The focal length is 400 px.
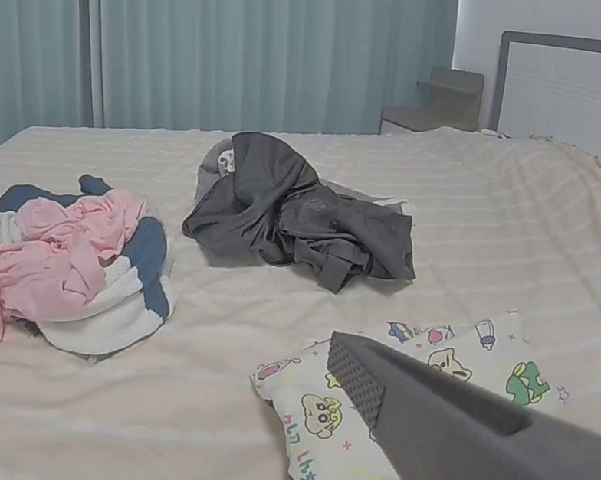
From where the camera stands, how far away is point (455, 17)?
1868 mm

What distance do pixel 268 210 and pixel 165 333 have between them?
257 mm

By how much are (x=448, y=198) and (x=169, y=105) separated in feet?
3.595

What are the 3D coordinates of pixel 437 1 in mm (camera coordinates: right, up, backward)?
(755, 1102, -1816)

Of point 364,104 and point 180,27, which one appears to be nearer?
point 180,27

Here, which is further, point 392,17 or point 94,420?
point 392,17

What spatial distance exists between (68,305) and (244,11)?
146.1 cm

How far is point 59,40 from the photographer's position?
117.5cm

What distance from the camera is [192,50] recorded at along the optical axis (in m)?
1.433

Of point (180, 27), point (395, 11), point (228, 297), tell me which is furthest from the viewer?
point (395, 11)

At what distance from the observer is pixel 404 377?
0.085m

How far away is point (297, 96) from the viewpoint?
5.651 ft

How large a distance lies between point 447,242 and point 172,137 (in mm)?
911

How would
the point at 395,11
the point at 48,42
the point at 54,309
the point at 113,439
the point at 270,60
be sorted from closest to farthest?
the point at 113,439 → the point at 54,309 → the point at 48,42 → the point at 270,60 → the point at 395,11

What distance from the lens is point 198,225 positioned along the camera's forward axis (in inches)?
27.34

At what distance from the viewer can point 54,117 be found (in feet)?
4.310

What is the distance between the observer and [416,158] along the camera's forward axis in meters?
1.351

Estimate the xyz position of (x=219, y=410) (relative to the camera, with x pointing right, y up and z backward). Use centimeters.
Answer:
(-7.3, -17.9, -40.9)

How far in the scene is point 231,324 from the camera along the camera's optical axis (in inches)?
20.63

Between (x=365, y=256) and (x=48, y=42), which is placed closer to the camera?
(x=365, y=256)

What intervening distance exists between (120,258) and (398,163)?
1.028 meters

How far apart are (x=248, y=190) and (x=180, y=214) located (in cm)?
18.2

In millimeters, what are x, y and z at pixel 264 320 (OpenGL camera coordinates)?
(-44, -107, -548)
